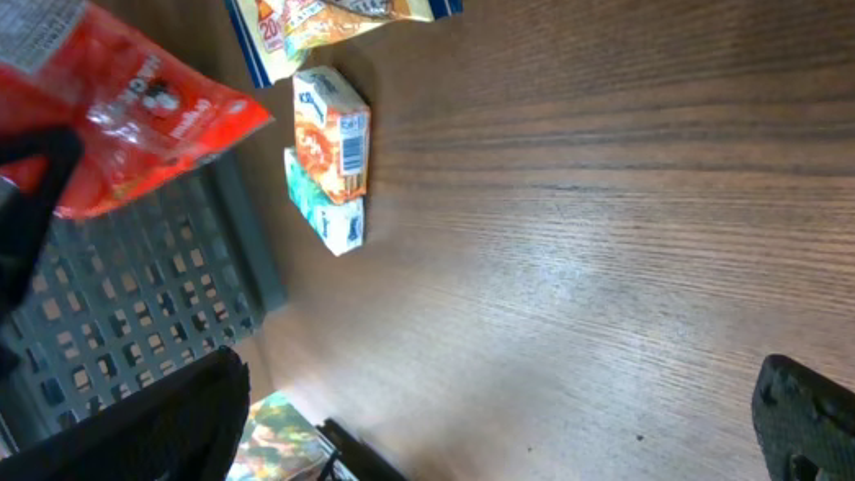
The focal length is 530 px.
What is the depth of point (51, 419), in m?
0.503
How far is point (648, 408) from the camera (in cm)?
22.3
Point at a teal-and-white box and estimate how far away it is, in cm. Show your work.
Pixel: (337, 220)
Edge pixels: (288, 149), (360, 244)
Size in pixels = sqrt((360 - 288)^2 + (244 - 149)^2) = 119 px
Real size: about 8.7 cm
Distance = focal length * real size / size in pixels = 530 * 8.7 / 119 = 38.7 cm
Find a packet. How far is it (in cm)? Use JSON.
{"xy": [331, 112], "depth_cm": 30.9}
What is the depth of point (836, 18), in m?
0.127
